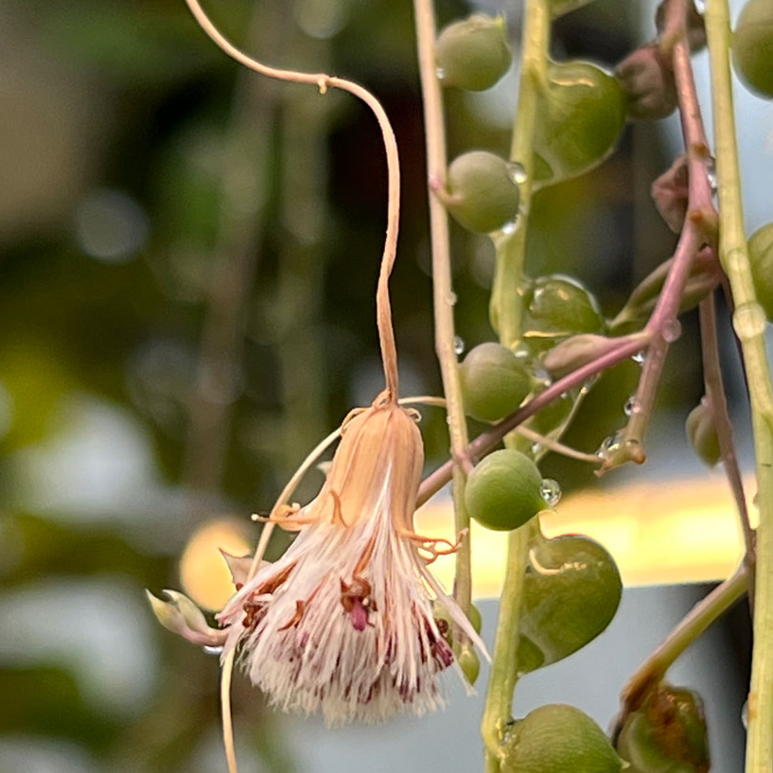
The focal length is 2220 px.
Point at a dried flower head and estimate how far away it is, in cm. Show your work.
Location: (351, 588)
Edges: (327, 724), (388, 399)
Apparent span = √((388 - 327)² + (724 - 399)²) = 331 px
Real span ≈ 1.9 cm
Depth = focal length × real span / apparent span = 2220 × 1.9 / 331 = 12.7 cm
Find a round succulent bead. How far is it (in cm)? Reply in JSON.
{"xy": [557, 769], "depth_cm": 12.3}
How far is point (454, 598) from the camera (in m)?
0.131
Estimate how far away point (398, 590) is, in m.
0.125
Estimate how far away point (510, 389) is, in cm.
13.5
